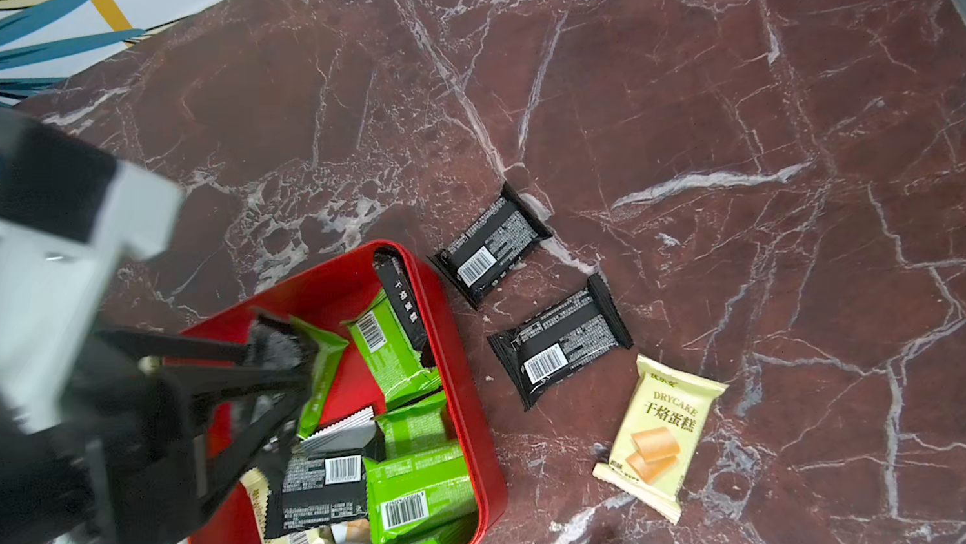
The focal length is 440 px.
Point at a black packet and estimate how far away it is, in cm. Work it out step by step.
Pixel: (559, 340)
Endpoints: (508, 373), (616, 309)
Size in pixels = √((616 - 508)² + (373 - 309)²) = 126 px
Actual size ≈ 8.2 cm
Distance from the camera = focal length · actual size / size in pixels = 440 · 8.2 / 126 = 28.6 cm
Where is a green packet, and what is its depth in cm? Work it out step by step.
Pixel: (379, 335)
Endpoints: (369, 306), (416, 396)
Size in pixels = √((416 - 369)² + (396 - 306)²) = 102 px
Actual size ≈ 7.0 cm
Distance from the camera = focal length · actual size / size in pixels = 440 · 7.0 / 102 = 30.2 cm
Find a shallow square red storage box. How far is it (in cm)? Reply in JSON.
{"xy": [328, 294], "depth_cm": 32.1}
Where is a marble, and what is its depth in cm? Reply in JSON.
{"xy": [744, 112], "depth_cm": 30.7}
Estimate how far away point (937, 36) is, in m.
0.292
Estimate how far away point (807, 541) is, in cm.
25.6
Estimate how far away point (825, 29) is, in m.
0.306
